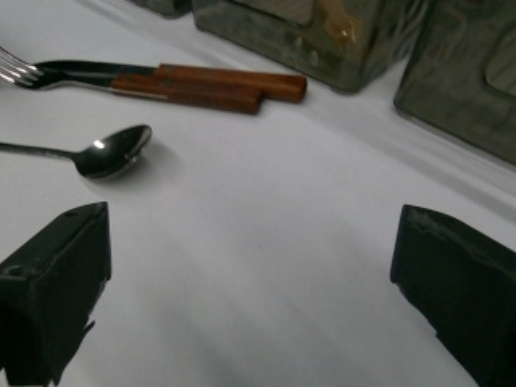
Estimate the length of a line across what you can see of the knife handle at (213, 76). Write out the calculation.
Actual size ≈ 9.4 cm
Edges: (159, 69), (306, 90)
Size in the image = √((306 - 159)² + (90 - 69)²) = 148 px
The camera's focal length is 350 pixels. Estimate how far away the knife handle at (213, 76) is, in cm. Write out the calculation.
Depth = focal length · actual size / size in the image = 350 · 9.4 / 148 = 22.2 cm
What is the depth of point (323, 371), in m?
0.115
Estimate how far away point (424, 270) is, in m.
0.083
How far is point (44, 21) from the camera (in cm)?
31.7
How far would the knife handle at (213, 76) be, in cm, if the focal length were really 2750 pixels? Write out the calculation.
Depth = focal length · actual size / size in the image = 2750 · 9.4 / 148 = 174.7 cm
